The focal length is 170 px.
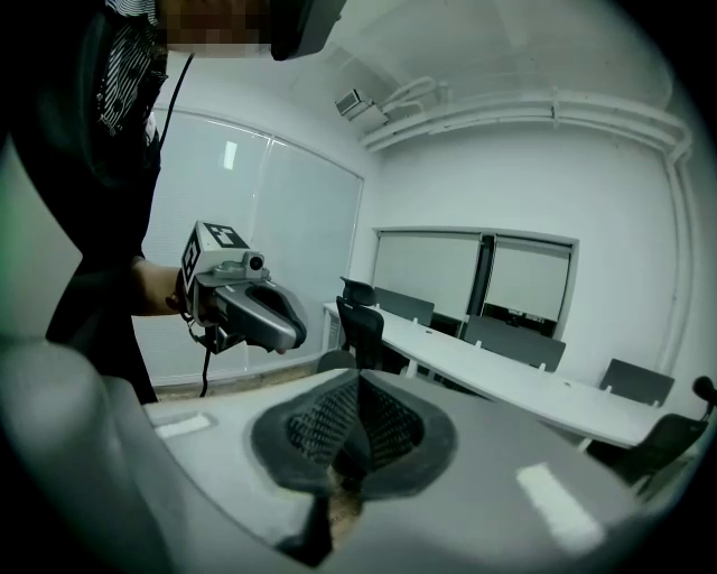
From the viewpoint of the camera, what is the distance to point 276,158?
51.12 inches

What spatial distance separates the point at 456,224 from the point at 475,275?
1.766 ft

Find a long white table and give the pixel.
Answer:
(527, 387)

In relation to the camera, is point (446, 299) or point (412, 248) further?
point (412, 248)

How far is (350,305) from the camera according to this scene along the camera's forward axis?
4.001 feet

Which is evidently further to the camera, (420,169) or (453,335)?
(420,169)

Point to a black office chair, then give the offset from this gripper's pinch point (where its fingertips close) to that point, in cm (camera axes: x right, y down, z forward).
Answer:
[361, 326], offset (1.9, 25.8, 110.8)

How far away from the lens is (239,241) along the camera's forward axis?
0.653ft

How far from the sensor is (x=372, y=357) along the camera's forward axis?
4.225 ft

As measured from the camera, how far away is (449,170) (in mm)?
1530

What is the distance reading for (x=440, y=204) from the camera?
1.64 meters

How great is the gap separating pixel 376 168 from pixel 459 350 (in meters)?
2.44

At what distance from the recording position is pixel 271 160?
50.36 inches

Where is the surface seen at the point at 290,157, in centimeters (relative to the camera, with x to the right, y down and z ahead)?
(-68.7, -126.5, 138.5)

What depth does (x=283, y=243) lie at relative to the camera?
61.54 inches

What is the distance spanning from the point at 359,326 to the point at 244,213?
1380 millimetres

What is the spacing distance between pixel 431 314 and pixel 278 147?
2.24 m

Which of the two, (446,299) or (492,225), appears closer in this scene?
(492,225)

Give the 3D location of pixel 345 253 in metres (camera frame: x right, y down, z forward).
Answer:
(-0.179, -0.386, 2.115)
